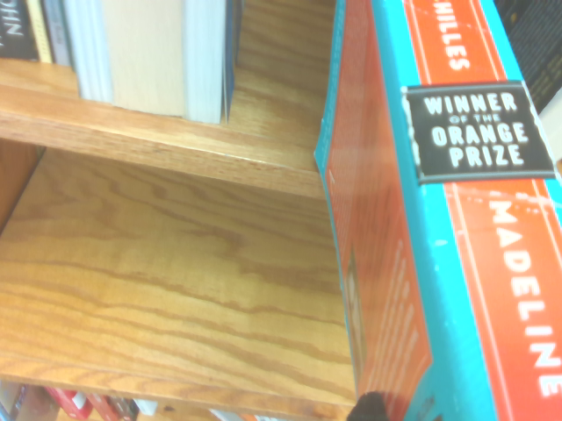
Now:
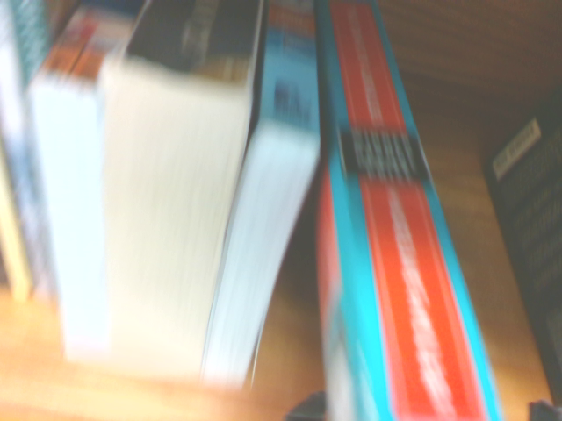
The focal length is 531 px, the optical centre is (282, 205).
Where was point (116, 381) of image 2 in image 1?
[122, 114]
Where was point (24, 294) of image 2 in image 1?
[47, 61]
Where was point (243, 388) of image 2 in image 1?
[220, 125]
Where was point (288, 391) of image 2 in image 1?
[256, 129]
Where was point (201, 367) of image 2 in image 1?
[186, 104]
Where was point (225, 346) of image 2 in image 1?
[200, 79]
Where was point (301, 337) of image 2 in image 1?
[268, 99]
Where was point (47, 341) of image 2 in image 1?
[68, 89]
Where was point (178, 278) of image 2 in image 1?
out of view
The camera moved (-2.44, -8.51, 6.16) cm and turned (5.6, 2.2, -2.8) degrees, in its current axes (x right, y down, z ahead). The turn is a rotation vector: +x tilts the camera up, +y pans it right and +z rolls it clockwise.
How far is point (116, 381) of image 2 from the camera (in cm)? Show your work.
Same point in image 1: (122, 114)
Lens distortion: small
Corrected for the turn = (122, 114) rotated by (-5.6, -2.2, 2.8) degrees = (105, 158)
Shift in y = 158 - 381 = -223 px
Pixels from centre = 158 - 205 = -47 px
Depth = (focal length * move down - pixels from centre * move ahead) / shift = (531 * (-8.51) - (-47) * 6.16) / (-223) = (-4518.81 - (-289.52)) / (-223) = -4229.29 / (-223) = 19.0 cm
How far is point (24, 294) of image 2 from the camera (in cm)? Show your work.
Same point in image 1: (47, 61)
Lens distortion: small
Corrected for the turn = (47, 61) rotated by (-5.6, -2.2, 2.8) degrees = (34, 102)
Shift in y = 102 - 294 = -192 px
Pixels from centre = 102 - 205 = -103 px
Depth = (focal length * move down - pixels from centre * move ahead) / shift = (531 * (-8.51) - (-103) * 6.16) / (-192) = (-4518.81 - (-634.48)) / (-192) = -3884.33 / (-192) = 20.2 cm
